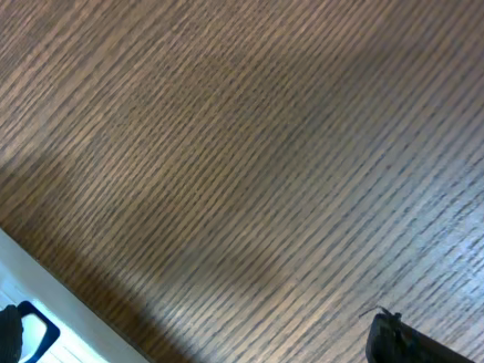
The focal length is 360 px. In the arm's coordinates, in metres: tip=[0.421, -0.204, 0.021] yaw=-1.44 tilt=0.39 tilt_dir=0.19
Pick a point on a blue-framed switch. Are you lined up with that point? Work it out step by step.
Blue-framed switch: at (34, 331)
Spot straight below the gripper: (197, 295)
Gap right in the image ≈ -0.048 m
Gap up in the image ≈ -0.006 m
Image right, in the arm's axes = (cos(yaw), sin(yaw)) = (cos(-1.44), sin(-1.44)) = (0.130, -0.991)
Image up, in the arm's axes = (-sin(yaw), cos(yaw)) = (0.991, 0.130)
Move = gap right · image right + gap up · image up = -0.048 · (0.130, -0.991) + (-0.006) · (0.991, 0.130) = (-0.012, 0.047) m
Goal = tip + move = (0.421, -0.204) + (-0.012, 0.047) = (0.409, -0.157) m
Distance to move = √((-0.012)² + 0.047²) = 0.049 m
Lined up (within 0.02 m)? 0.049 ≥ 0.02, so no
